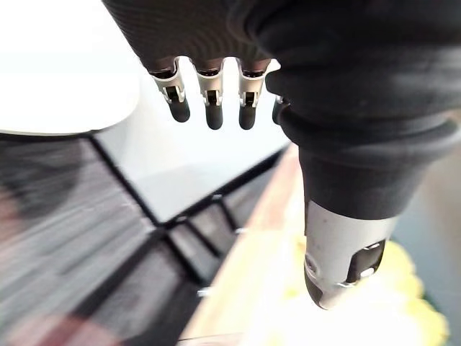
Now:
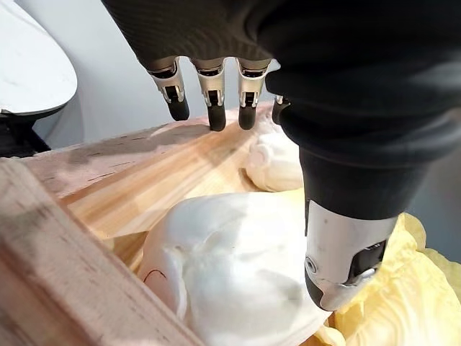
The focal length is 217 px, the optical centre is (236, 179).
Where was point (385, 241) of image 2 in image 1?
on the gripper
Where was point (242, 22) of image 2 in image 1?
on the gripper
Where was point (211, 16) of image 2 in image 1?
on the gripper
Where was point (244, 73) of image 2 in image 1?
on the gripper
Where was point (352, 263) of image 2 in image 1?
on the gripper
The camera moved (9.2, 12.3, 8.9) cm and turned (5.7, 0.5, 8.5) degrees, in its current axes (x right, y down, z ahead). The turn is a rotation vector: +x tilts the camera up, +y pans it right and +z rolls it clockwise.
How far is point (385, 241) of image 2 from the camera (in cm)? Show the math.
Same point in image 1: it moves with the camera, so can't triangulate
Depth ≈ 8.2 cm
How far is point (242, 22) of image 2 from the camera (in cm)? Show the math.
Same point in image 1: it moves with the camera, so can't triangulate
Depth ≈ 6.0 cm
